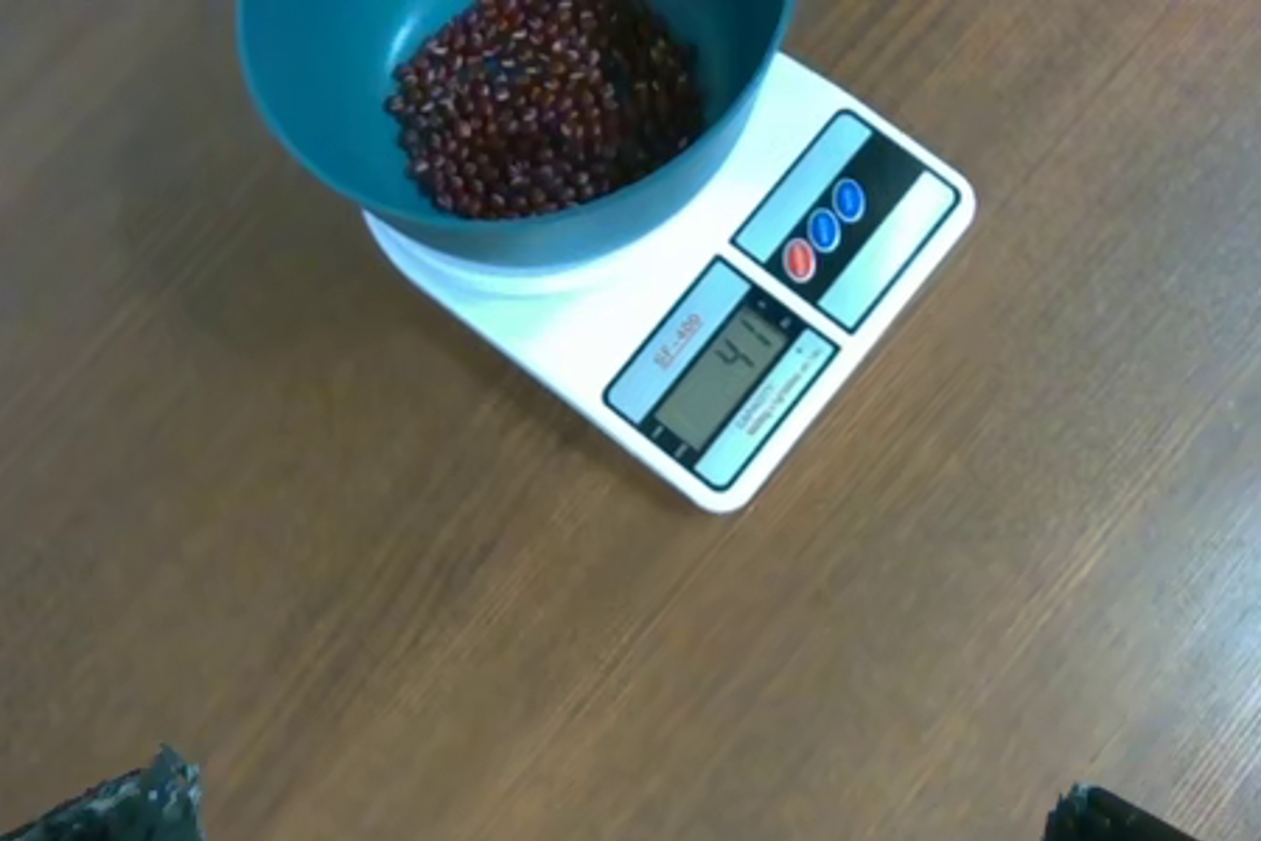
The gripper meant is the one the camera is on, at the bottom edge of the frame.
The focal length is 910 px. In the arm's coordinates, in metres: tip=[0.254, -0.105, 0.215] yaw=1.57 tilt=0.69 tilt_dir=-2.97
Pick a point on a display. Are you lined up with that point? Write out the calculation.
Display: pixel (749, 346)
Where the gripper would land, going straight down: (727, 750)
Error right in the image ≈ 0.011 m
Error up in the image ≈ 0.139 m
Image right, in the arm's axes = (cos(yaw), sin(yaw)) = (cos(1.57), sin(1.57)) = (0.001, 1.000)
Image up, in the arm's axes = (-sin(yaw), cos(yaw)) = (-1.000, 0.001)
Move = error right × image right + error up × image up = 0.011 × (0.001, 1.000) + 0.139 × (-1.000, 0.001) = (-0.139, 0.011) m
Target = tip + move = (0.254, -0.105) + (-0.139, 0.011) = (0.115, -0.094) m
Distance to move = √((-0.139)² + 0.011²) = 0.139 m
Lined up (within 0.02 m)? 0.139 ≥ 0.02, so no
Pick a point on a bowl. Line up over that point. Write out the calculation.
Bowl: pixel (326, 46)
Where the gripper would land, going straight down: (727, 750)
Error right in the image ≈ -0.126 m
Error up in the image ≈ 0.230 m
Image right, in the arm's axes = (cos(yaw), sin(yaw)) = (cos(1.57), sin(1.57)) = (0.001, 1.000)
Image up, in the arm's axes = (-sin(yaw), cos(yaw)) = (-1.000, 0.001)
Move = error right × image right + error up × image up = -0.126 × (0.001, 1.000) + 0.230 × (-1.000, 0.001) = (-0.230, -0.126) m
Target = tip + move = (0.254, -0.105) + (-0.230, -0.126) = (0.024, -0.231) m
Distance to move = √((-0.230)² + (-0.126)²) = 0.262 m
Already lined up (within 0.02 m)? 0.262 ≥ 0.02, so no
